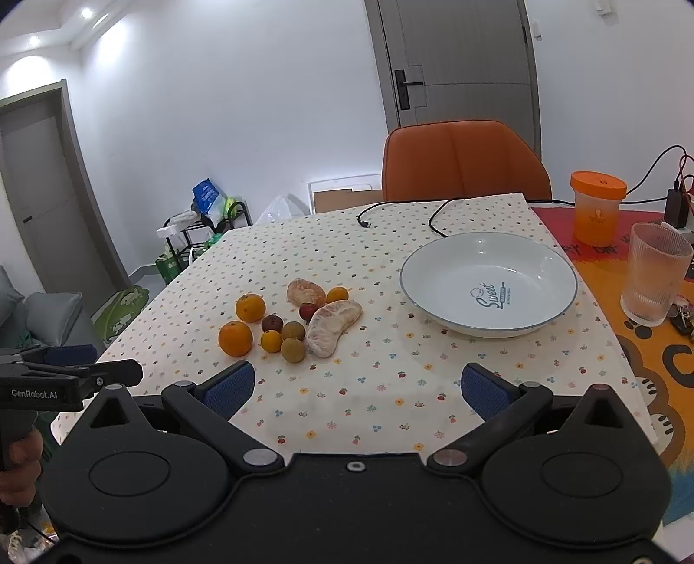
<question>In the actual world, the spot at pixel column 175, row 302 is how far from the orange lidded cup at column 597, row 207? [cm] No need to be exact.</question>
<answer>71 centimetres</answer>
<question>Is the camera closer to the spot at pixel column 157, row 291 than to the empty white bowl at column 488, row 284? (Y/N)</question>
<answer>N</answer>
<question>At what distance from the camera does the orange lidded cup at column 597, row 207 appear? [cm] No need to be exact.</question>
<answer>39 centimetres</answer>
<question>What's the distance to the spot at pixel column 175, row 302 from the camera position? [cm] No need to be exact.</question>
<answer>50 centimetres</answer>
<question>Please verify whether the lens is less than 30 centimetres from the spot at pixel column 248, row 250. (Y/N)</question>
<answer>N</answer>
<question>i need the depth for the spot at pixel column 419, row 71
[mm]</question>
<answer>1448 millimetres</answer>
